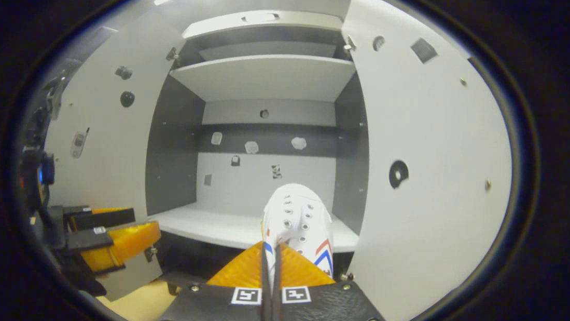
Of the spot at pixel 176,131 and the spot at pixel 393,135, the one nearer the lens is the spot at pixel 393,135.
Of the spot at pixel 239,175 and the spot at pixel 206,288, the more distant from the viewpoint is the spot at pixel 239,175.
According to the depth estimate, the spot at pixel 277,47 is 446 mm from the camera.
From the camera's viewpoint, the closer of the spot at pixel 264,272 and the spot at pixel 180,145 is the spot at pixel 264,272.
